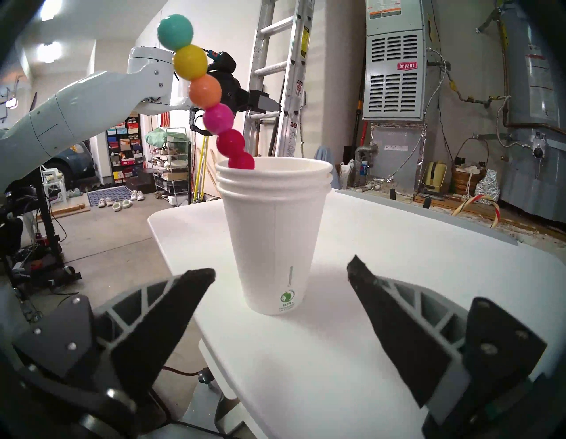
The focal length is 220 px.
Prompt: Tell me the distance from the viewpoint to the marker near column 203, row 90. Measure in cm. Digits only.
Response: 10.2

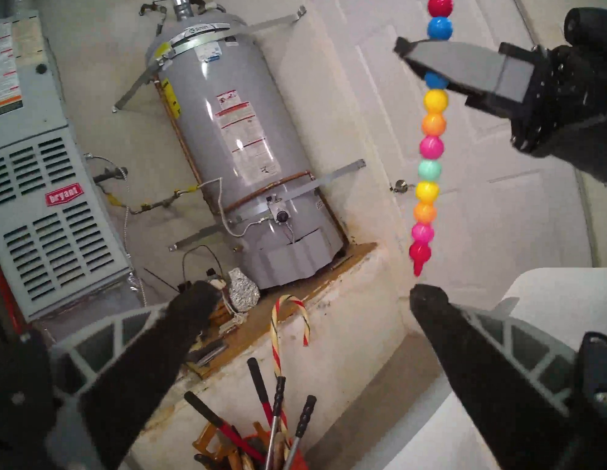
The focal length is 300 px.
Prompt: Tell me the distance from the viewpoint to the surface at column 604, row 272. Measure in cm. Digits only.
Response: 40.3

